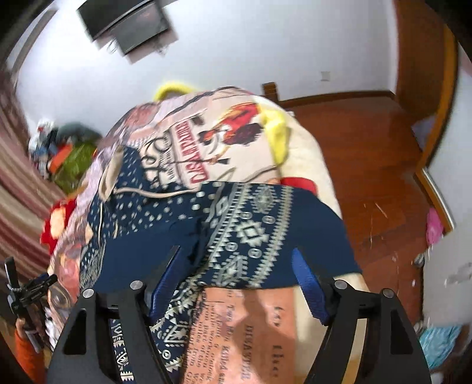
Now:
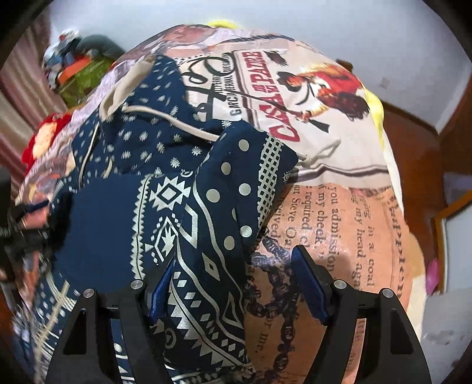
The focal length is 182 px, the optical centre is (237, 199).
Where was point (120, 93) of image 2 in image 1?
[109, 181]
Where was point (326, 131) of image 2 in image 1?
[227, 163]
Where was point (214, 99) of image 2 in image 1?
[160, 173]
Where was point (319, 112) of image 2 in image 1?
[224, 152]
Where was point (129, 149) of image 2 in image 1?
[124, 213]
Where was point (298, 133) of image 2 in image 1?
[208, 173]
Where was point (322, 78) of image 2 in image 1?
[227, 123]
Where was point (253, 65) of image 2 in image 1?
[182, 135]
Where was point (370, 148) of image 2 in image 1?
[258, 160]
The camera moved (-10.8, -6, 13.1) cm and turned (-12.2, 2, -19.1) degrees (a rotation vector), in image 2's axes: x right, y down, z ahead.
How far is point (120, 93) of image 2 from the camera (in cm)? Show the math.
Match in image 1: (109, 181)
Lens distortion: too large to triangulate
Estimated depth ≈ 20.6 cm
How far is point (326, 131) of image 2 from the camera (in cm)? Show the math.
Match in image 1: (227, 163)
Lens distortion: too large to triangulate
Estimated depth ≈ 19.6 cm
